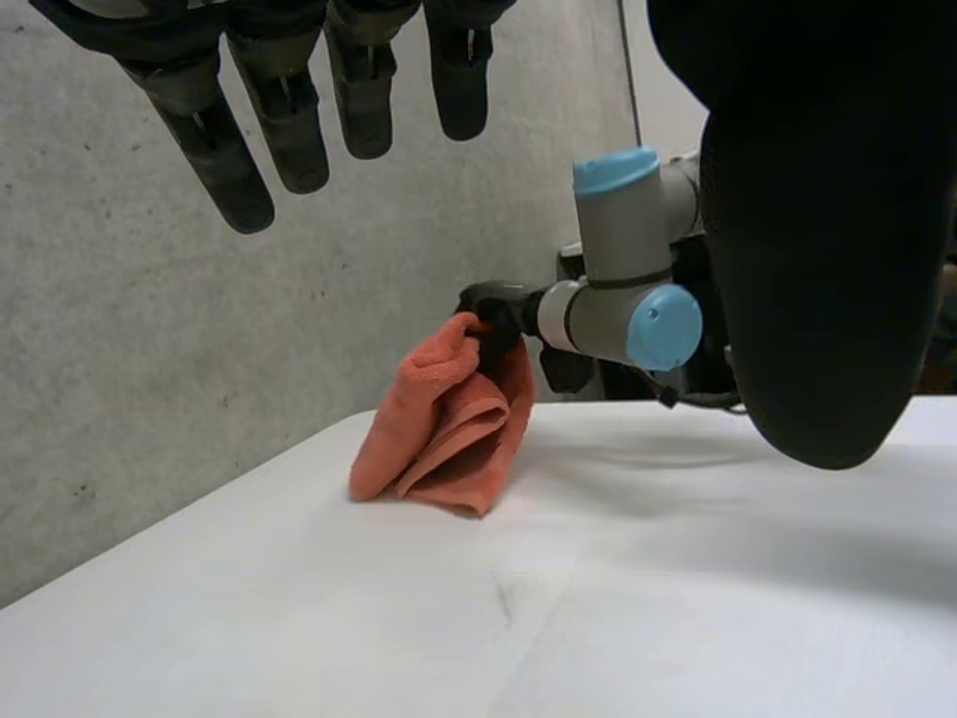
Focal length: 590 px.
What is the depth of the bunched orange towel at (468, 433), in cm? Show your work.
Physical size ≈ 14.4 cm
Edge pixels: (387, 394), (515, 456)
Size in pixels = √((515 − 387)² + (456 − 394)²) = 142 px
Depth = focal length × physical size ÷ size in pixels = 590 × 14.4 ÷ 142 = 59.8 cm
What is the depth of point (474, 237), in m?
1.398
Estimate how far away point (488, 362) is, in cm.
61.7
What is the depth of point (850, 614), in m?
0.341
